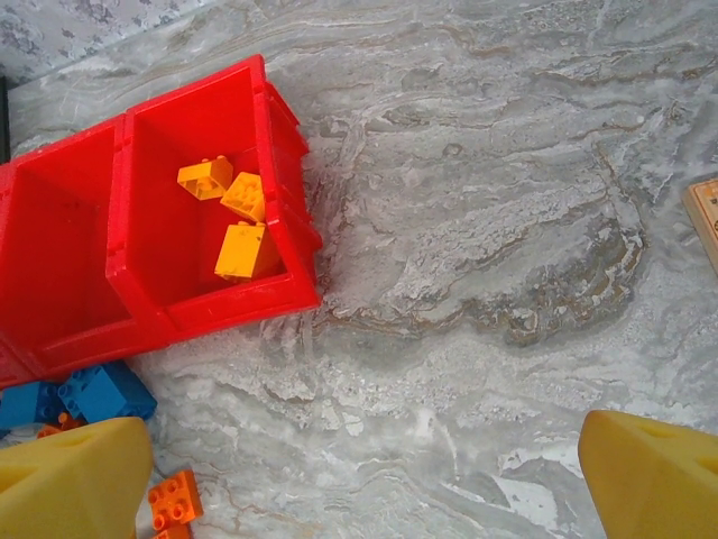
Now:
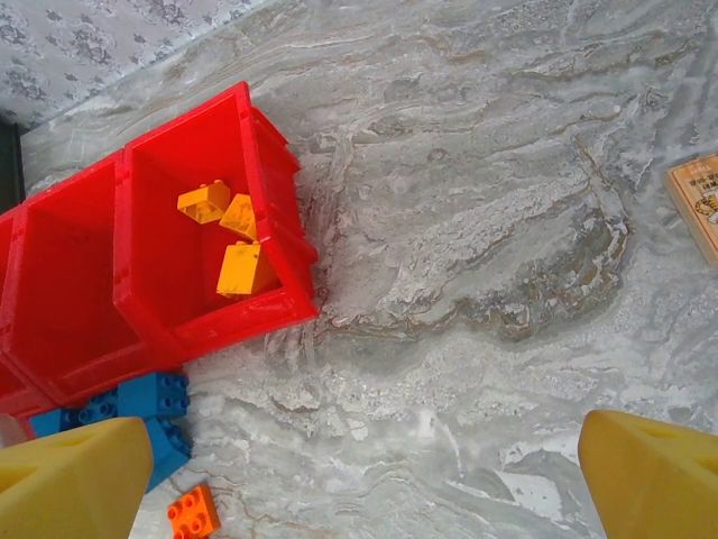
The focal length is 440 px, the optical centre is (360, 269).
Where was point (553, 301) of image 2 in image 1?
[563, 309]
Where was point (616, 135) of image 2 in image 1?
[638, 146]
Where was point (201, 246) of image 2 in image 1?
[199, 223]
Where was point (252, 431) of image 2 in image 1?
[242, 419]
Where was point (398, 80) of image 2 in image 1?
[417, 69]
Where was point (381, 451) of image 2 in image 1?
[376, 449]
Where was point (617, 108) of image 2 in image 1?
[641, 118]
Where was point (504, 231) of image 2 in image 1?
[517, 234]
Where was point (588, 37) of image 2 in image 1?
[616, 43]
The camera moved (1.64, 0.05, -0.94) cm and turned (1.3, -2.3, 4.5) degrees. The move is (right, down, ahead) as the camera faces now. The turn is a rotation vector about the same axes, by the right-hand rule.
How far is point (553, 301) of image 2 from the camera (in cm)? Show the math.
In image 1: (563, 309)
Lens distortion: small
Without the rotation = (563, 309) rotated by (-1.3, 2.3, -4.5) degrees = (588, 303)
Shift in x = 588 - 553 = 35 px
Pixels from centre = 588 - 360 = 228 px
Depth = (focal length * move right - pixels from centre * move ahead) / shift = (440 * 1.64 - 228 * (-0.94)) / 35 = (721.6 - (-214.32)) / 35 = 935.92 / 35 = 26.7 cm
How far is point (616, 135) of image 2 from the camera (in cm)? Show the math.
In image 1: (638, 146)
Lens distortion: small
Without the rotation = (638, 146) rotated by (-1.3, 2.3, -4.5) degrees = (651, 131)
Shift in x = 651 - 616 = 35 px
Pixels from centre = 651 - 360 = 291 px
Depth = (focal length * move right - pixels from centre * move ahead) / shift = (440 * 1.64 - 291 * (-0.94)) / 35 = (721.6 - (-273.54)) / 35 = 995.14 / 35 = 28.4 cm
